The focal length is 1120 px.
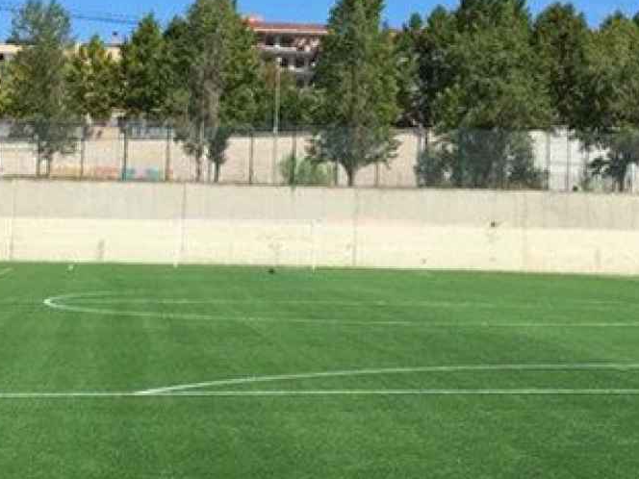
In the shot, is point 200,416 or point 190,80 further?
point 190,80

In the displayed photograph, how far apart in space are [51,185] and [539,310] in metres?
27.8

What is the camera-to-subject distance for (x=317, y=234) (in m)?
45.6

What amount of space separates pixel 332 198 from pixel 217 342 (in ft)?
103

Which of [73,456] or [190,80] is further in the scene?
[190,80]

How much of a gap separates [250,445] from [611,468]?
8.34ft

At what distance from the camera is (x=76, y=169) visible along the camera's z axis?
4651 centimetres

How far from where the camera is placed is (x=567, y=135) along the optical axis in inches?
1919

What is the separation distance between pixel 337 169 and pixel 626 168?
489 inches

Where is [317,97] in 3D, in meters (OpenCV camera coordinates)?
(-0.11, -8.92, 69.98)

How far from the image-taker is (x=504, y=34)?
66.9 metres

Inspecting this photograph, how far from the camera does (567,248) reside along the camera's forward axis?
150ft

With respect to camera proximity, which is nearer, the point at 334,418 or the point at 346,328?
the point at 334,418

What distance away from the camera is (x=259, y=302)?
22352 mm

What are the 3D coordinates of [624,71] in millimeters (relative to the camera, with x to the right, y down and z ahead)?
(17514, -9651, 62944)

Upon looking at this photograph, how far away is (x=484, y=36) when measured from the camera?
216ft

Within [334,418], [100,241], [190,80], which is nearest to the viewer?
[334,418]

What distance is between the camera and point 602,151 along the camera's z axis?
47.7m

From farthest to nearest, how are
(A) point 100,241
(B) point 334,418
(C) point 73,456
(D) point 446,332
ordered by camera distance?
(A) point 100,241
(D) point 446,332
(B) point 334,418
(C) point 73,456

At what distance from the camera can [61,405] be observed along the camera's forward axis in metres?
9.84

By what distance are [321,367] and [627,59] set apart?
2208 inches

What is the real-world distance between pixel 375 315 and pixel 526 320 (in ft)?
8.69

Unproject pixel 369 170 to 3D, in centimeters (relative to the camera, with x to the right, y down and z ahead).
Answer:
(213, -293, 4736)
